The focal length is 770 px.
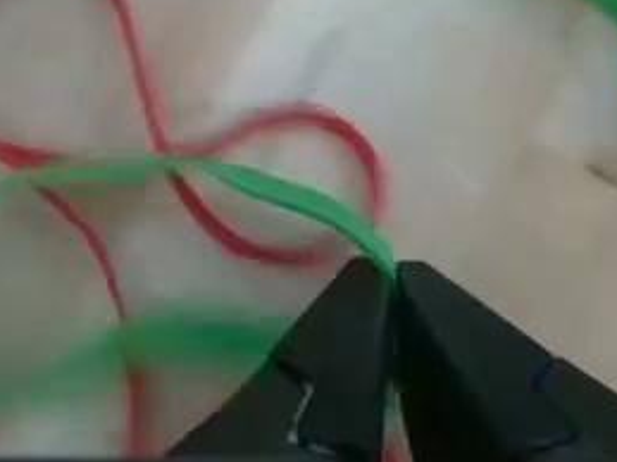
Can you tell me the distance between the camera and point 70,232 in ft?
0.361

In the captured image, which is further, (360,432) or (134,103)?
(134,103)

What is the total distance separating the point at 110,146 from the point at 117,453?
1.67 inches

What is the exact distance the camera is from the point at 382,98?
0.119 meters

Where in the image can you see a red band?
(89, 79)

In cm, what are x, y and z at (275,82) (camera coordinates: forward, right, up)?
(11.8, -0.5, 2.3)

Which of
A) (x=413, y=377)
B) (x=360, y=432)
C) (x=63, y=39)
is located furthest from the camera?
(x=63, y=39)

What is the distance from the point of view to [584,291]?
0.115m

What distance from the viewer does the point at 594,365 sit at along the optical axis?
113 mm

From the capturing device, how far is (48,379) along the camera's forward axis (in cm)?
10.5

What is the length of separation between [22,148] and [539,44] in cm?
8.2

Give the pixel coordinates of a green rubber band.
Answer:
[27,260]

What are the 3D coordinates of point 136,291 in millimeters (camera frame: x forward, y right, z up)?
(109, -24, -8)

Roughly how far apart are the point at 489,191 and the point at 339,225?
2.4 centimetres

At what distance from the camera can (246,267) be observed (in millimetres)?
111

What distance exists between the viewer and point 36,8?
11.7cm

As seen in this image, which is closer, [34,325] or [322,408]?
[322,408]

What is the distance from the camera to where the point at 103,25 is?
11.8 cm

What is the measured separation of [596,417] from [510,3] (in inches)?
3.15
